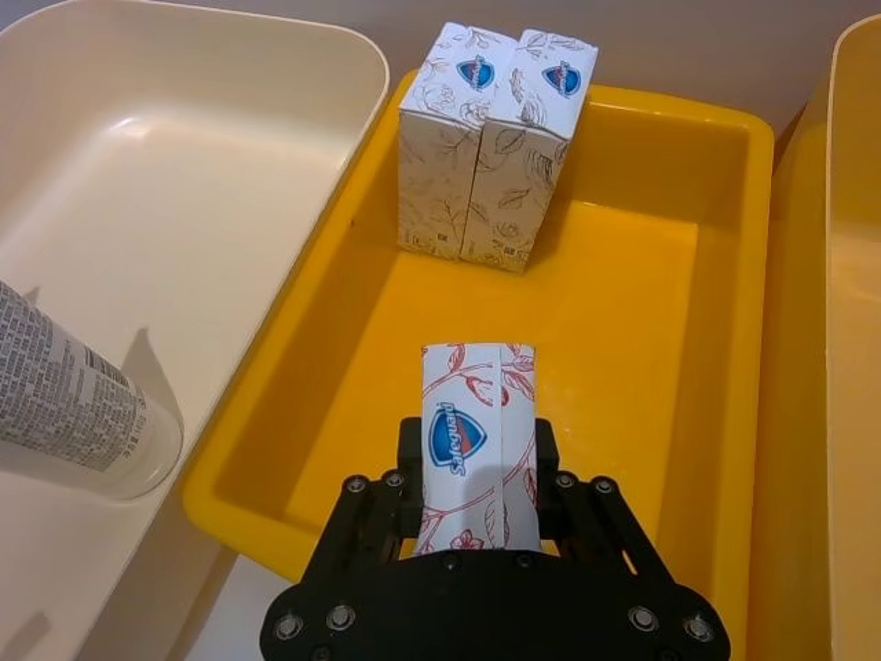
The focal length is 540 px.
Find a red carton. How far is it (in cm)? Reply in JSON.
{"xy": [479, 393], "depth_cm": 15.9}
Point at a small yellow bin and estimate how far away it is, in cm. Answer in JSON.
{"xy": [627, 316], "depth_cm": 28.0}
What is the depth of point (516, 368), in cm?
16.4
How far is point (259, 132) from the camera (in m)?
0.365
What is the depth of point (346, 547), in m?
0.133
